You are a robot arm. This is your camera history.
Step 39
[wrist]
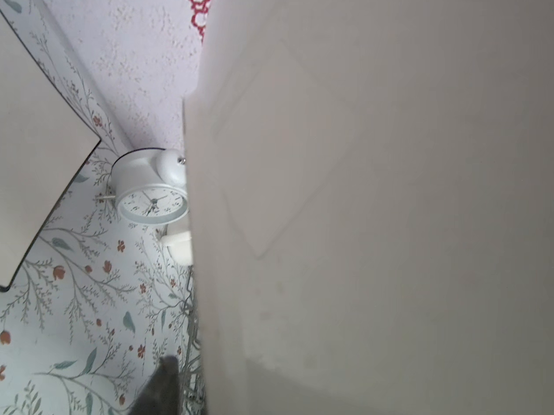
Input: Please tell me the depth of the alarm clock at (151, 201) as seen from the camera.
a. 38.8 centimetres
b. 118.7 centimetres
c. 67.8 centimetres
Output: a
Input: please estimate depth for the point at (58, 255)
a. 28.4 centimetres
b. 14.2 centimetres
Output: a
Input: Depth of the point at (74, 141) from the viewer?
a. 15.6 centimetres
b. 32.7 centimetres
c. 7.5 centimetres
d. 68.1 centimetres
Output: b
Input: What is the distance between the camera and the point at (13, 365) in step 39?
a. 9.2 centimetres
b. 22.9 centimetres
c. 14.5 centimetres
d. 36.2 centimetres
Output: b
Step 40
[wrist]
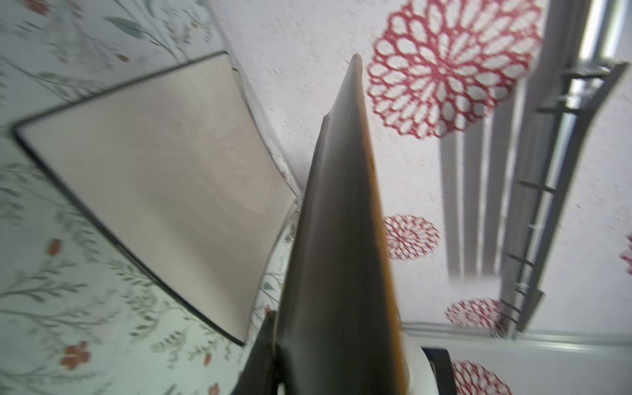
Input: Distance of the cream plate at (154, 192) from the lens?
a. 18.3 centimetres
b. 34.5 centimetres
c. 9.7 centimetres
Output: a
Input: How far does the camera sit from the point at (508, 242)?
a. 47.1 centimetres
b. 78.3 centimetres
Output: a
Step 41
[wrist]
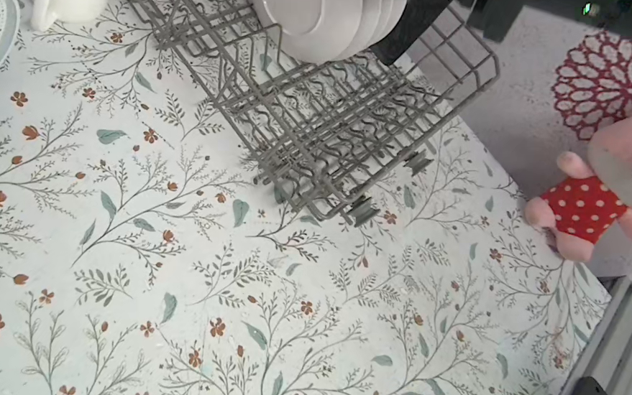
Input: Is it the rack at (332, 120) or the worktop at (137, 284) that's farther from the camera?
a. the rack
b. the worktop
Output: a
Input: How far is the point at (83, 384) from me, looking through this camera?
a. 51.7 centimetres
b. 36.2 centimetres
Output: b
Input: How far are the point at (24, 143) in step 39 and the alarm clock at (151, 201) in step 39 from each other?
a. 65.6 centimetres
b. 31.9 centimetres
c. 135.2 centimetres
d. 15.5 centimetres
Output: d
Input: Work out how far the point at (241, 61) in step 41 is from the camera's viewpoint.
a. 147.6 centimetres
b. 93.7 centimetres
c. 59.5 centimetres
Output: c
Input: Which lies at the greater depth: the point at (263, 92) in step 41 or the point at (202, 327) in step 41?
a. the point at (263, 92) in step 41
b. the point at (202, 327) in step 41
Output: a
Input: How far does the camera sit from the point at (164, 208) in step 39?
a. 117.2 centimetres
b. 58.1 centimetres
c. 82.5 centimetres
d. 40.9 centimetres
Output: d
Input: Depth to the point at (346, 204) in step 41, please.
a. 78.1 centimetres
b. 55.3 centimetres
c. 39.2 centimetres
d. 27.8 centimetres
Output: b
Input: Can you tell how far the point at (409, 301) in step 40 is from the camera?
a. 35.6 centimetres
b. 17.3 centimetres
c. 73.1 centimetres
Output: c
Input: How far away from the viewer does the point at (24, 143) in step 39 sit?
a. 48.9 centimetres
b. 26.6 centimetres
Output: b
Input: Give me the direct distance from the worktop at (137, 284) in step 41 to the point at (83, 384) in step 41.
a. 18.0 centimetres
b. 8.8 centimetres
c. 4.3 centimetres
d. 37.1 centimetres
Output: b
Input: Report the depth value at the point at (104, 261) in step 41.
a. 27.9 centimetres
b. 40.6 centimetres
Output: b
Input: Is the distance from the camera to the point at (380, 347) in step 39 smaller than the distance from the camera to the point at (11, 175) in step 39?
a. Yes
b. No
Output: a
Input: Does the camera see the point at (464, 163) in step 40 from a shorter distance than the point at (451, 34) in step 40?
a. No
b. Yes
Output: a
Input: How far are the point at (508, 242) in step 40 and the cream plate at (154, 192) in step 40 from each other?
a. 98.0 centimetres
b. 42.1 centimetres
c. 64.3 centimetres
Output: c
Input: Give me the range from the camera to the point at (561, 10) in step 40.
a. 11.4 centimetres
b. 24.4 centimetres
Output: b
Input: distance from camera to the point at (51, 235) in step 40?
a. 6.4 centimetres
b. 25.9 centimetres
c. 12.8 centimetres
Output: c
